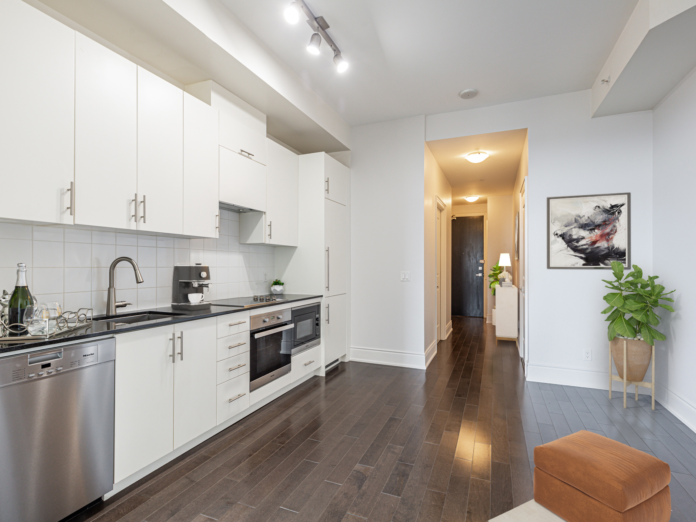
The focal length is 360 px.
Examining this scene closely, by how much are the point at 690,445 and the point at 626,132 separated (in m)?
2.70

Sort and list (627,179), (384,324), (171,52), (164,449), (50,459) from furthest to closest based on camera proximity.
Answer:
1. (384,324)
2. (627,179)
3. (171,52)
4. (164,449)
5. (50,459)

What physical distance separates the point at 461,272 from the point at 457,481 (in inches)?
281

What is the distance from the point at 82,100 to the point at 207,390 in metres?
1.81

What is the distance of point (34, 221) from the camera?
1.69 metres

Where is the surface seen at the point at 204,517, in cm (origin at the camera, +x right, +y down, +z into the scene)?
(-68, 121, 170)

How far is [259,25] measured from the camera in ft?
8.57

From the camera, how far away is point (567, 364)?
3621 mm

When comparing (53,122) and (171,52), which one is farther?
(171,52)

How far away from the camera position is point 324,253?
3850 millimetres

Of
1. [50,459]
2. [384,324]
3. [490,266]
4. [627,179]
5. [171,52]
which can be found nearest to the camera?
[50,459]

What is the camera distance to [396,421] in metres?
2.77

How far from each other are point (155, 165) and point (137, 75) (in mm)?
521

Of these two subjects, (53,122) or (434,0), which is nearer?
(53,122)

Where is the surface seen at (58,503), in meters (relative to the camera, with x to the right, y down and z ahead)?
(-1.26, 1.06, 1.58)

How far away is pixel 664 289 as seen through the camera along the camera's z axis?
306 cm

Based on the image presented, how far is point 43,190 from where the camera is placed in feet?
5.54

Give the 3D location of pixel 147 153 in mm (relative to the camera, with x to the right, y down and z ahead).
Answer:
(-1229, -657, 2208)

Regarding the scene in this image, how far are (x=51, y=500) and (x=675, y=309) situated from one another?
166 inches

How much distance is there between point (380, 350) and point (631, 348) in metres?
2.45

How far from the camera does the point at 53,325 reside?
66.0 inches

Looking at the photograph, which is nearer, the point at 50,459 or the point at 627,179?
the point at 50,459

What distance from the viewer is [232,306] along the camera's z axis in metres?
2.71
